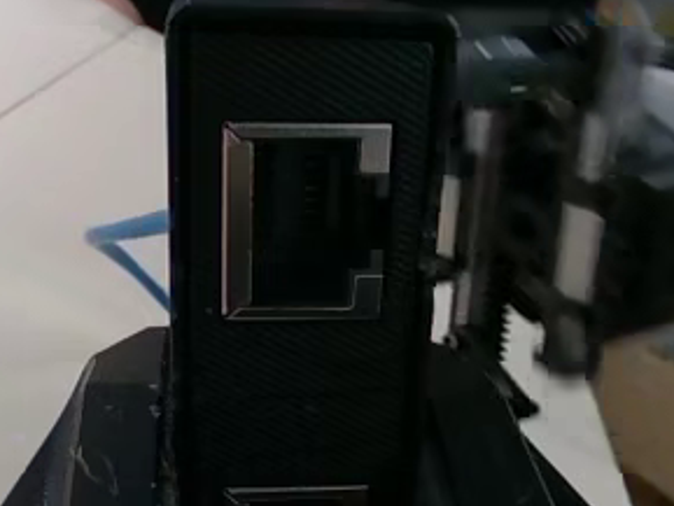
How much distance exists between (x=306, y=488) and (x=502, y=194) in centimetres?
13.2

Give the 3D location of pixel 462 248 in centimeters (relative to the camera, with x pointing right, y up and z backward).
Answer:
(2.6, 0.1, -20.5)

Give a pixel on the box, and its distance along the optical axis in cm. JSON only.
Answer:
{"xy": [309, 357], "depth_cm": 7.3}

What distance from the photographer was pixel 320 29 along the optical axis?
0.070 m

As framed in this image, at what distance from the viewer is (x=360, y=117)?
0.235 ft

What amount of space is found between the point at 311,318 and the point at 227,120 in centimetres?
1.7

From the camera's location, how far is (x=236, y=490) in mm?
73

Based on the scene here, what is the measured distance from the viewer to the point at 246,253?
0.234 feet

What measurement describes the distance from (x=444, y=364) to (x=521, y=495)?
18mm

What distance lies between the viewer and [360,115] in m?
0.072

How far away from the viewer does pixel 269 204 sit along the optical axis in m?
0.071

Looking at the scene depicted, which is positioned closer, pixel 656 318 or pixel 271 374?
pixel 271 374

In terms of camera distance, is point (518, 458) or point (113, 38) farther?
point (113, 38)

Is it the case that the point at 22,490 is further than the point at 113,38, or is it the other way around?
the point at 113,38

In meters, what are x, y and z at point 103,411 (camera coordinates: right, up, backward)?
(-0.019, -0.013, -0.073)

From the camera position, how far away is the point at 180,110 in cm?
6.9

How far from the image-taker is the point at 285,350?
2.86 inches
